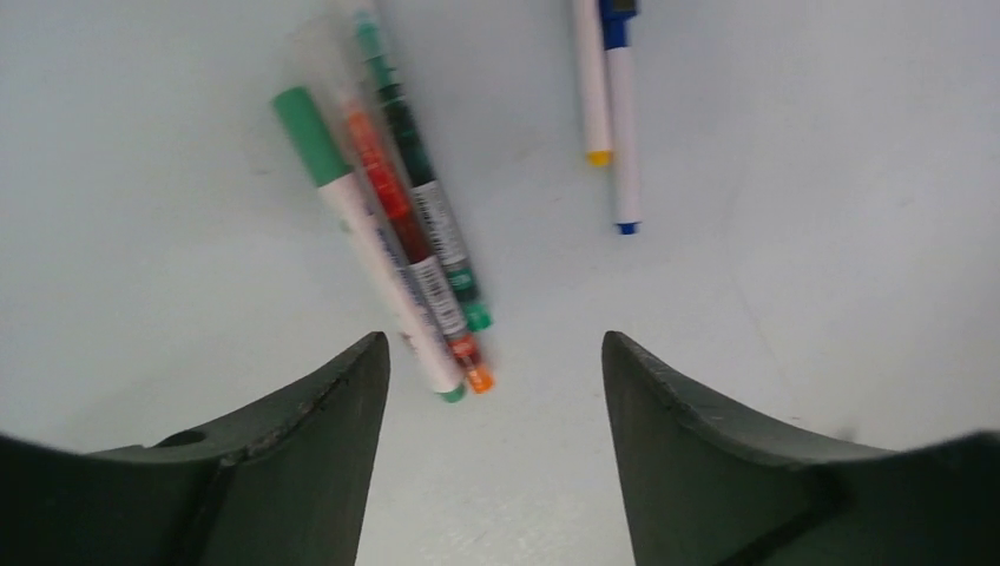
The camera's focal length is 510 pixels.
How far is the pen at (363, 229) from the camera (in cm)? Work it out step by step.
True size: about 12.4 cm
Edges: (285, 92), (459, 399)
Size in the image = sqrt((459 - 285)^2 + (399 - 92)^2) = 353 px
Distance = focal length * true size / size in the image = 510 * 12.4 / 353 = 17.9 cm
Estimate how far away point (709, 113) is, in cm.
21.8
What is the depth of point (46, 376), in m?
0.160
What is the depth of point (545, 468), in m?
0.225
